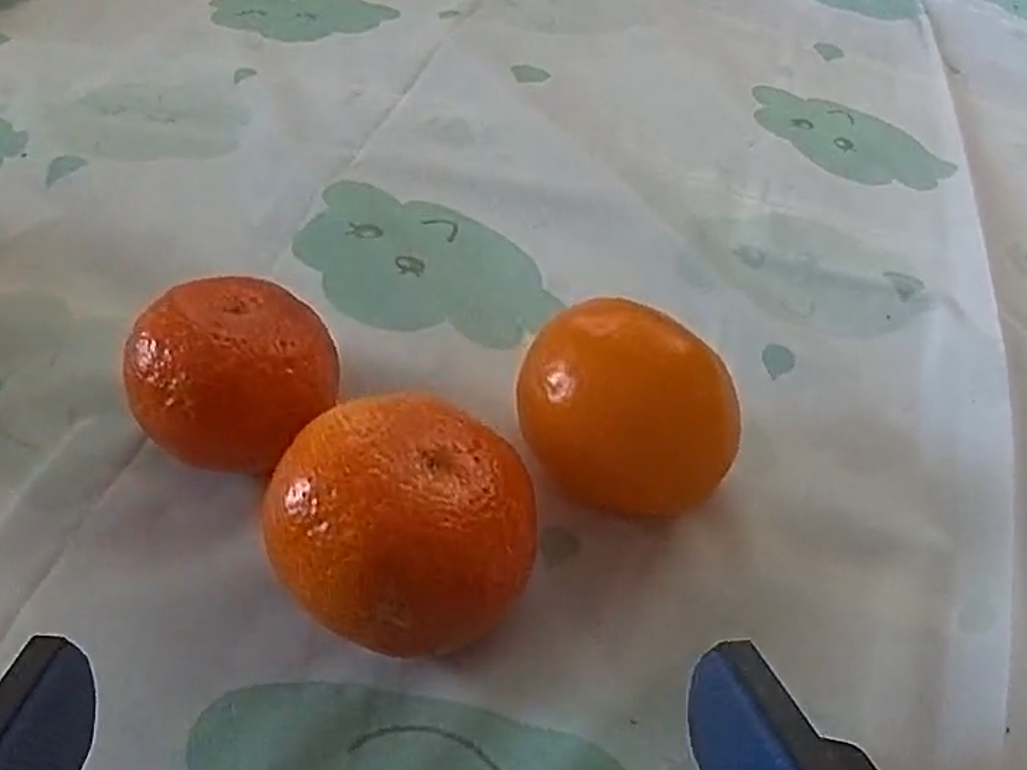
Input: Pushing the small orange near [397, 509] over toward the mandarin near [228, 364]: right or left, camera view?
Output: left
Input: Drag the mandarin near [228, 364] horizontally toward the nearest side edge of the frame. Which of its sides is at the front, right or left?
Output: left
